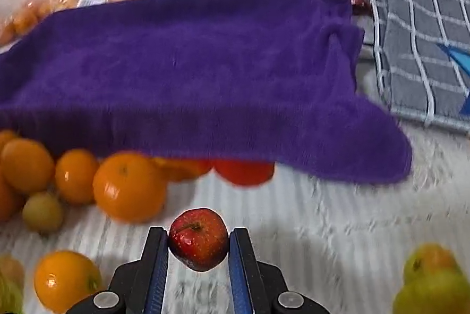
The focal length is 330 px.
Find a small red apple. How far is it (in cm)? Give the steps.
Location: (198, 238)
Endpoints: (178, 216), (222, 261)
Size in the image = √((222 − 178)² + (261 − 216)²) = 63 px
Actual size ≈ 2.3 cm
Distance from the camera = focal length × actual size / size in the image = 330 × 2.3 / 63 = 12.0 cm
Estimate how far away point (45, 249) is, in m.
0.176
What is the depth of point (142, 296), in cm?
7.7
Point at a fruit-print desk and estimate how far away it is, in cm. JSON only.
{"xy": [324, 271], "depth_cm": 14.6}
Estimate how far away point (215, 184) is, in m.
0.196
